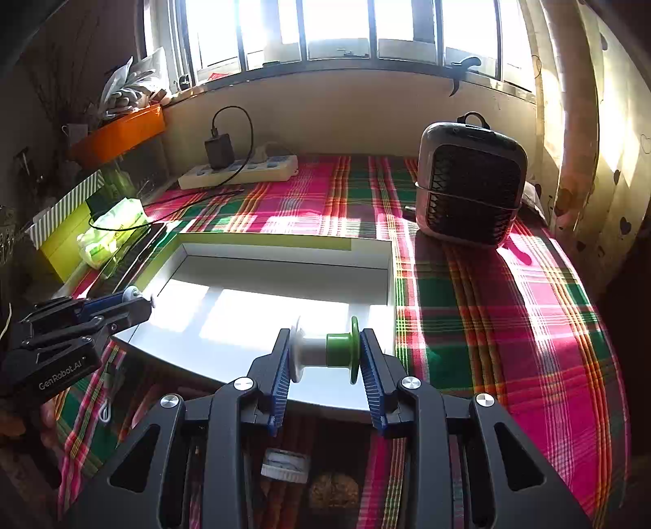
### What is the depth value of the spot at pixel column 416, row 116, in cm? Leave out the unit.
41.6

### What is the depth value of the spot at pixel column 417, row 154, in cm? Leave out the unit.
47.2

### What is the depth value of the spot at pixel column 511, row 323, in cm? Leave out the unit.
17.9

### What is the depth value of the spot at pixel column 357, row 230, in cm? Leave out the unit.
29.2

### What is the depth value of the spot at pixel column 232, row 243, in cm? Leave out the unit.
25.3

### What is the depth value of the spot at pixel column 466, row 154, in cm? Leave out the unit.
18.8

